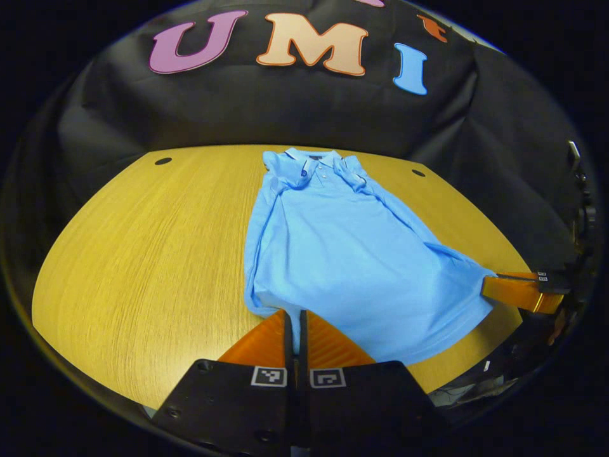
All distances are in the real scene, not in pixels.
**Measure the spot at pixel (168, 224) to the spot at pixel (451, 130), straight line. A rough figure will do. Tell me briefly.**
I get 39 in.

**What's farther from the viewpoint: the spot at pixel (400, 259) or the spot at pixel (307, 354)? Tell me briefly.**
The spot at pixel (400, 259) is the more distant one.

**Depth to the spot at pixel (168, 224), please. A rough figure will do. Tell me briefly.**
Somewhere near 10 in.

**Of the spot at pixel (368, 237) and the spot at pixel (451, 130), which one is farther from the camera? Tell me briefly.**
The spot at pixel (451, 130) is further away.

**Calculate the distance from the spot at pixel (368, 237) to the spot at pixel (328, 261). A rough figure will do. Tell me briefly.**
Straight line: 3 in.

